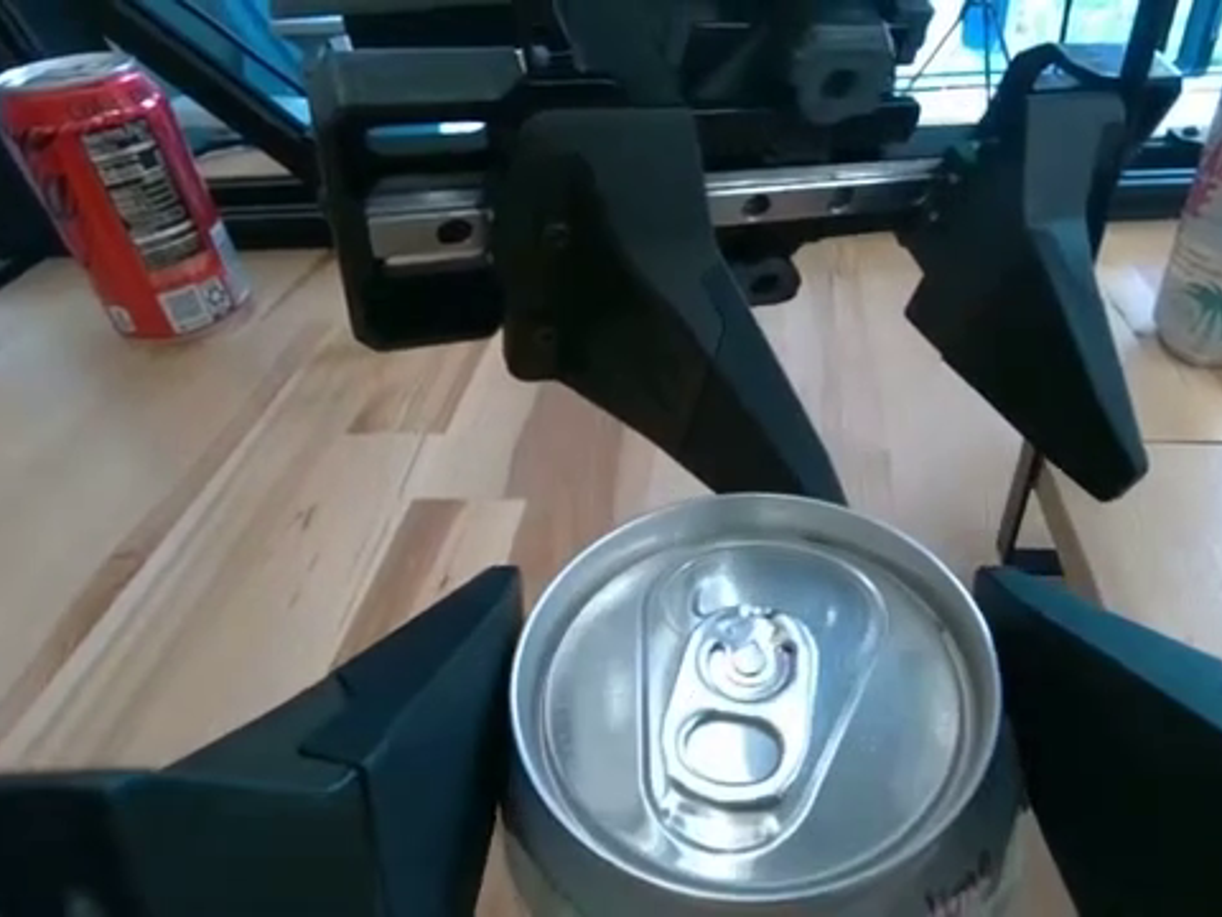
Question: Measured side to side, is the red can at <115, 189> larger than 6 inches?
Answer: No

